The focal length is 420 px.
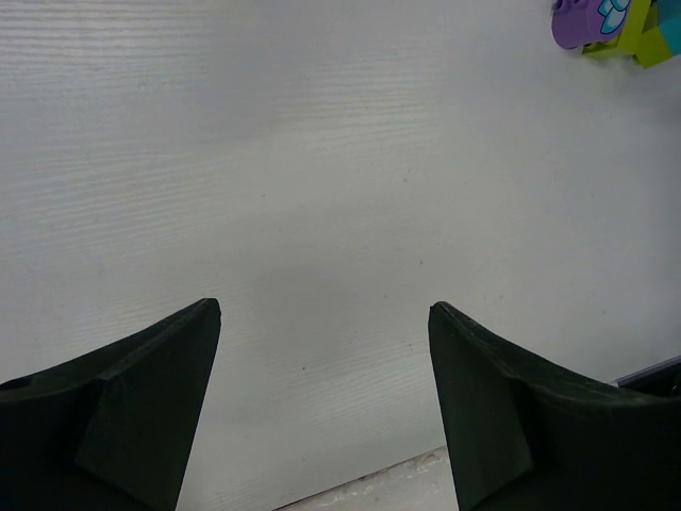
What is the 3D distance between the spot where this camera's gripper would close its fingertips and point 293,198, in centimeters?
15.0

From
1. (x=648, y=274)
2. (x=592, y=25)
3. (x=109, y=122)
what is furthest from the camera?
(x=648, y=274)

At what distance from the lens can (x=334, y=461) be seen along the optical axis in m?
0.361

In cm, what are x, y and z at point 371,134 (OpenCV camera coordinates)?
(2.5, -8.9, 29.1)

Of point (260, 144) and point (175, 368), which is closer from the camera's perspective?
point (175, 368)

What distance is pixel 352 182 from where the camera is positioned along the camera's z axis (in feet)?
0.972

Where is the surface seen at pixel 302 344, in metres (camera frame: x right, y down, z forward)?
(-0.026, 0.063, 0.319)

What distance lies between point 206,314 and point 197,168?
0.152 meters

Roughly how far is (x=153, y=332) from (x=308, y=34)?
8.80 inches

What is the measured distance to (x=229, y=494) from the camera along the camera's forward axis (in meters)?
0.335

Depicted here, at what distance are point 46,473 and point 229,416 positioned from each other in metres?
0.267

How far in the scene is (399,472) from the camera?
0.391 m

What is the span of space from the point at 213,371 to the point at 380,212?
168mm

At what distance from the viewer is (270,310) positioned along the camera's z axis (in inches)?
11.90

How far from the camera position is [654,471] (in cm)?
4.8

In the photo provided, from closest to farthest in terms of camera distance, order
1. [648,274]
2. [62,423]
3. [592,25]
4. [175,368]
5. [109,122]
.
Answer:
[62,423], [175,368], [109,122], [592,25], [648,274]

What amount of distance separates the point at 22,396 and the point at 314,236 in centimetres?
24.0

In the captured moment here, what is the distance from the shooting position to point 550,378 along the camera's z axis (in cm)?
8.0

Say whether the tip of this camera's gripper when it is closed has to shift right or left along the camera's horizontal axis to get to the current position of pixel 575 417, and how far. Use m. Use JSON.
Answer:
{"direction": "right", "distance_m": 0.039}

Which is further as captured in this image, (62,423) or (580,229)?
(580,229)

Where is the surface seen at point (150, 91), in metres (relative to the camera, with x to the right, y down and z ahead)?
(-0.108, -0.099, 0.240)

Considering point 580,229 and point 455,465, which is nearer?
point 455,465

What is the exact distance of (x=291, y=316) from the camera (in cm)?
30.9

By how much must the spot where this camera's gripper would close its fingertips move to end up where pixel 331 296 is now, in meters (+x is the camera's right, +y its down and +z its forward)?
(0.002, 0.009, 0.166)

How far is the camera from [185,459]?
119 mm

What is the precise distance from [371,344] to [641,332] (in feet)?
1.081

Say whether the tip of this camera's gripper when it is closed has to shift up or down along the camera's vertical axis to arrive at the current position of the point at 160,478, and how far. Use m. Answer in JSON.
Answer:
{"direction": "down", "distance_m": 0.036}
